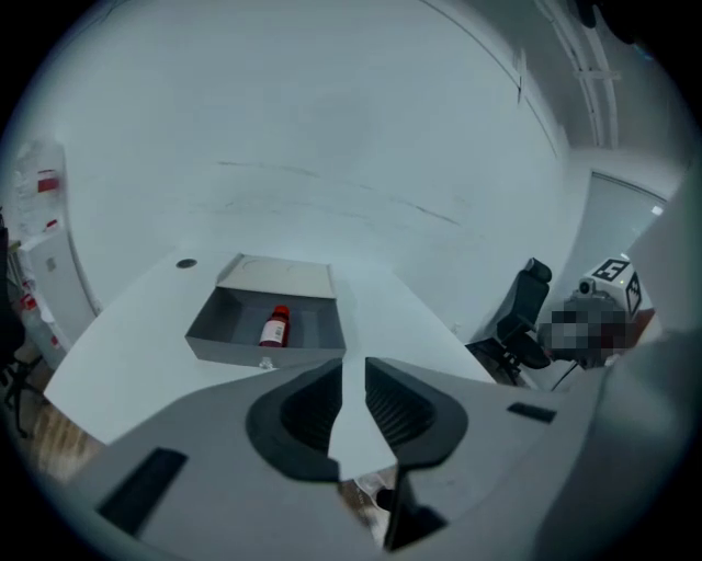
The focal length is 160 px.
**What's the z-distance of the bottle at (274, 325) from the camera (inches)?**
Depth: 9.5 in.

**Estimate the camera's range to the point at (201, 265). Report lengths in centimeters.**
Approximately 37.8 cm.

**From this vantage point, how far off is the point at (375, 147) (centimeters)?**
Roughly 43.6 cm from the viewpoint.

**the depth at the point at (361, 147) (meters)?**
It's 0.428 m away.

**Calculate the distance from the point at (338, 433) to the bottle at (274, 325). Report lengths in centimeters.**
17.7 cm or so.

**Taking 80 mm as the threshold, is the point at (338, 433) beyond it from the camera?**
Yes

